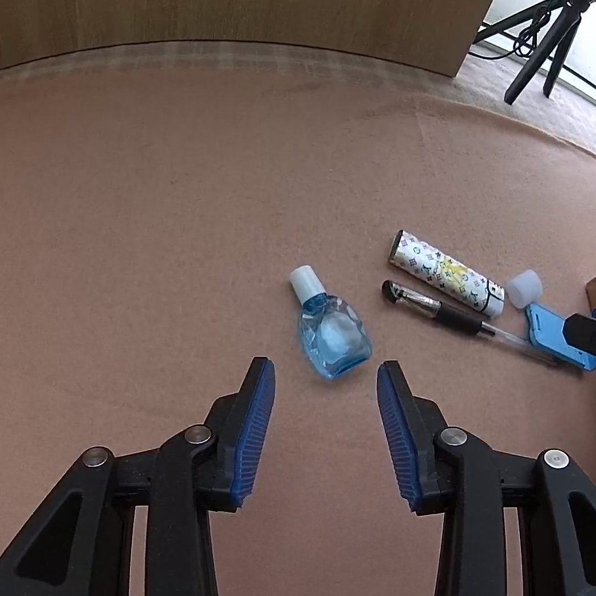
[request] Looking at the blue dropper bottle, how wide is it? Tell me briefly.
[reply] About 2.7 centimetres.
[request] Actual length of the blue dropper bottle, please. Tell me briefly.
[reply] It comes to about 5.6 centimetres.
